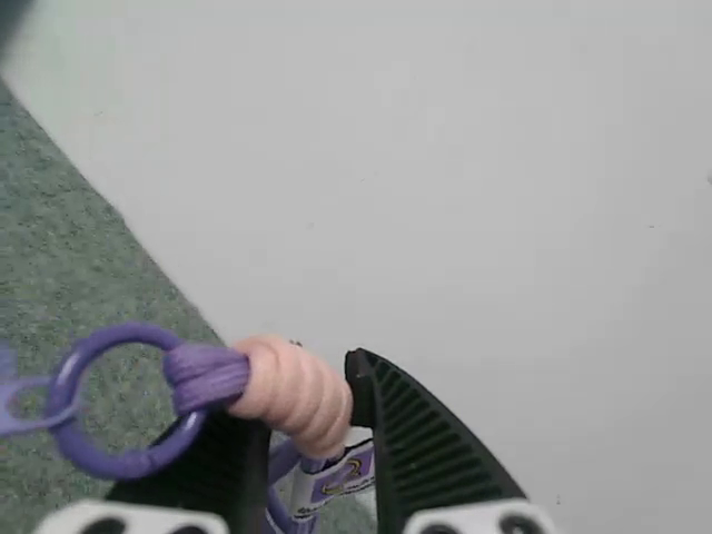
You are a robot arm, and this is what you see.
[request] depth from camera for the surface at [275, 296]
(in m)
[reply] I'd estimate 0.386 m.
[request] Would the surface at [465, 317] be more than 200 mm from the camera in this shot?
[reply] Yes
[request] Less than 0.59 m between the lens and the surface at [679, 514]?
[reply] Yes
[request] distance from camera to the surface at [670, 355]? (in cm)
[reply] The depth is 31.6 cm.
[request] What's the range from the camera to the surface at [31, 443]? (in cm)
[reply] Around 27.3 cm.
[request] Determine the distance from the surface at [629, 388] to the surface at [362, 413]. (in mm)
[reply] That's roughly 281 mm.
